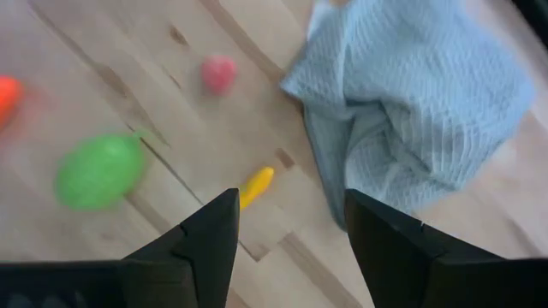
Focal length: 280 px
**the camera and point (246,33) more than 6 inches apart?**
yes

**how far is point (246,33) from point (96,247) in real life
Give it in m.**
My estimate is 0.227 meters.

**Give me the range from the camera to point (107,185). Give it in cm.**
20.5 centimeters from the camera.

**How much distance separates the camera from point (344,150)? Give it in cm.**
Roughly 25.9 centimeters from the viewpoint.

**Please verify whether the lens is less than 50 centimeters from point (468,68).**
yes

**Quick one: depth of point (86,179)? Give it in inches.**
I'd estimate 7.8 inches.

